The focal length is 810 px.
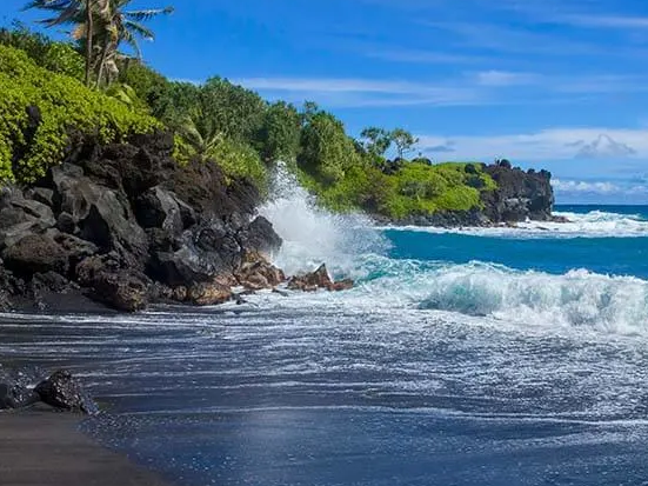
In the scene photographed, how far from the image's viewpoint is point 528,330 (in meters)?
16.8

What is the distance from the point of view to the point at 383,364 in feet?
41.7

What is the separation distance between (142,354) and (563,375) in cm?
662

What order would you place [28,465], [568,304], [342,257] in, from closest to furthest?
[28,465] < [568,304] < [342,257]

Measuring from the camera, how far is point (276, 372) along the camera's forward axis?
11.9 meters

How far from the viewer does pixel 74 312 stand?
1760 centimetres

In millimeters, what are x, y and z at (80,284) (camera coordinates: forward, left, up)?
(19379, 5687, -955)

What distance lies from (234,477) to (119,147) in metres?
19.1

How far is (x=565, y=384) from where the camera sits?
11.3 meters

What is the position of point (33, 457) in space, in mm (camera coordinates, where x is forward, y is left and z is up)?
(7704, 2666, -1968)

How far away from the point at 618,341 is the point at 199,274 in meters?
10.5

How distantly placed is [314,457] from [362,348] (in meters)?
6.26

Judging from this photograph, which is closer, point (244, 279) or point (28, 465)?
point (28, 465)

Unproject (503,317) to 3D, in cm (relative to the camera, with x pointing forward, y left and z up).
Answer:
(1870, -422, -174)

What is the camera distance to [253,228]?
29.4 meters

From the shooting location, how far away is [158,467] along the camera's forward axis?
7.55 m

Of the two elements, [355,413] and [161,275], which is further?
[161,275]

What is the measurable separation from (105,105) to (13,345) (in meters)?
14.6

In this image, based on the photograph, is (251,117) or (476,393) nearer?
(476,393)

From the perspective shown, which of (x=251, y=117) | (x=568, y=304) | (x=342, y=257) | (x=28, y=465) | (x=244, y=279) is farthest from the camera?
(x=251, y=117)

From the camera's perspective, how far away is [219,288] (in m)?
20.8

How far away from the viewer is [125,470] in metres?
7.44

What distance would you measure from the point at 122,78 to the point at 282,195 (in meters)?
11.2
